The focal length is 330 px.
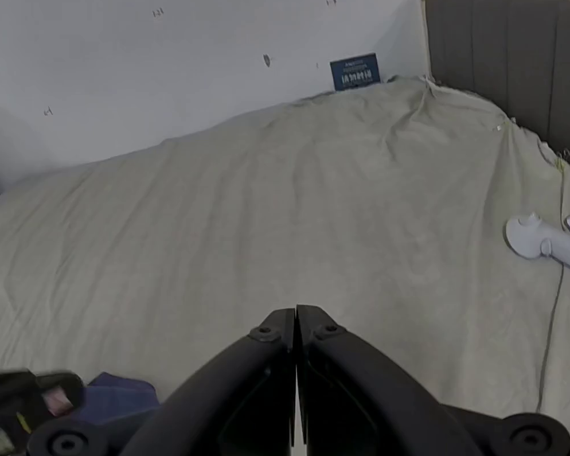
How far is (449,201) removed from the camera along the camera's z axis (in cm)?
48.7

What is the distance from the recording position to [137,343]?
0.433 m

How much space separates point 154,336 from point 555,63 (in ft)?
2.631

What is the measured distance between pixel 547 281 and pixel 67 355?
692mm

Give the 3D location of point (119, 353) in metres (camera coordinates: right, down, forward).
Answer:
(-0.239, 0.191, 0.424)

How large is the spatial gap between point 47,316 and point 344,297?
1.746 feet

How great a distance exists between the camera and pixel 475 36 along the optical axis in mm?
629

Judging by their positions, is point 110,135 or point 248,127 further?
point 110,135

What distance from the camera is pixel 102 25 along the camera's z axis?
0.931m

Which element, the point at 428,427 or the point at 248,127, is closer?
the point at 428,427

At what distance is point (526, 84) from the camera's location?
502mm

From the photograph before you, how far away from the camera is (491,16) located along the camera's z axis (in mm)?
530

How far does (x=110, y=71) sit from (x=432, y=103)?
3.745ft

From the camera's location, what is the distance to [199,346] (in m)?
0.415

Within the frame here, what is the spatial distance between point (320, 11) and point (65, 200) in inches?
42.58

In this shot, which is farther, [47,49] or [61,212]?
[47,49]

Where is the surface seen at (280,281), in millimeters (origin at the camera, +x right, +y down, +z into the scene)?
(-7, 78, 470)

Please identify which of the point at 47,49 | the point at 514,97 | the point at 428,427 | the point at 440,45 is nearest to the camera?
the point at 428,427

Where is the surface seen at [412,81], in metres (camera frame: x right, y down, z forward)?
(0.417, -0.467, 0.933)

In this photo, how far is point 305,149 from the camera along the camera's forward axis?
2.496ft

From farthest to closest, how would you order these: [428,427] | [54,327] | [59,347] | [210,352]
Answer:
[54,327] → [59,347] → [210,352] → [428,427]

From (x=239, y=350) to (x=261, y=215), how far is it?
1.713ft

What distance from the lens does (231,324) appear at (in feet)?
1.419
